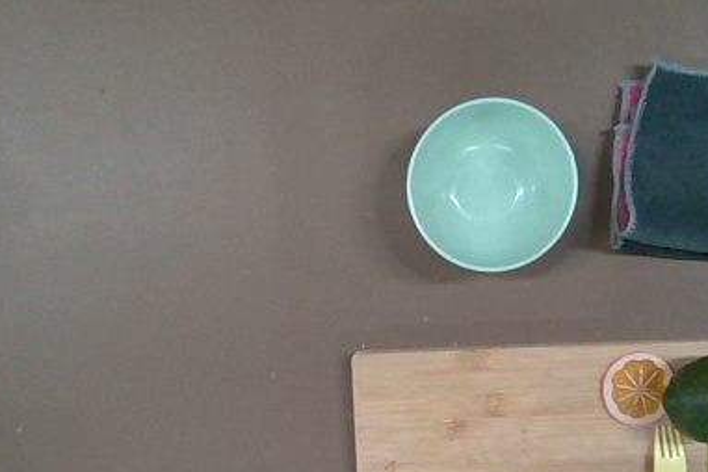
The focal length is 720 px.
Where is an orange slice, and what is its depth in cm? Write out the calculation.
Position in the image: (636, 378)
Edge pixels: (626, 424), (642, 353)
Size in pixels = √((642 − 626)² + (424 − 353)²) = 73 px
True size ≈ 5.7 cm
Distance from the camera = focal length × true size / size in pixels = 720 × 5.7 / 73 = 56.2 cm
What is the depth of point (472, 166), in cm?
54.5
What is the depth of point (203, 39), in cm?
54.8
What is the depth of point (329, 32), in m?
0.55
